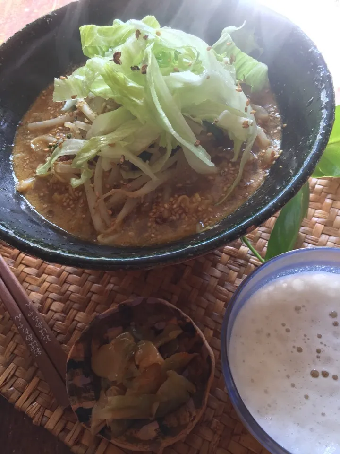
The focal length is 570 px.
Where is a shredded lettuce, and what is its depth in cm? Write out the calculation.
Position in the image: (159, 95)
Opposite edges: (55, 100), (267, 80)
Span in pixels = √((267 - 55)² + (100 - 80)²) = 213 px
Physical span ≈ 12.7 cm
Depth = focal length × physical span / span in pixels = 570 × 12.7 / 213 = 34.0 cm
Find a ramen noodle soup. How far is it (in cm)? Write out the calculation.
Position in the image: (148, 135)
Opposite edges: (18, 180), (271, 93)
Span in pixels = √((271 - 18)² + (180 - 93)²) = 268 px
Physical span ≈ 16.3 cm
Depth = focal length × physical span / span in pixels = 570 × 16.3 / 268 = 34.7 cm
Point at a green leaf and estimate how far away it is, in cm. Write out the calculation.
Position in the image: (288, 224)
Opposite edges: (267, 260), (308, 183)
Span in pixels = √((308 - 267)² + (260 - 183)²) = 87 px
Physical span ≈ 5.6 cm
Depth = focal length × physical span / span in pixels = 570 × 5.6 / 87 = 36.7 cm
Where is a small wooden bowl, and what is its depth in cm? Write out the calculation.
Position in the image: (104, 333)
Opposite edges: (67, 367), (213, 370)
Span in pixels = √((213 - 67)² + (370 - 367)²) = 146 px
Physical span ≈ 8.6 cm
Depth = focal length × physical span / span in pixels = 570 × 8.6 / 146 = 33.6 cm
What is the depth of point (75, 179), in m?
0.351
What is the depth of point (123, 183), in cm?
35.1
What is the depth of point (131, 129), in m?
0.335
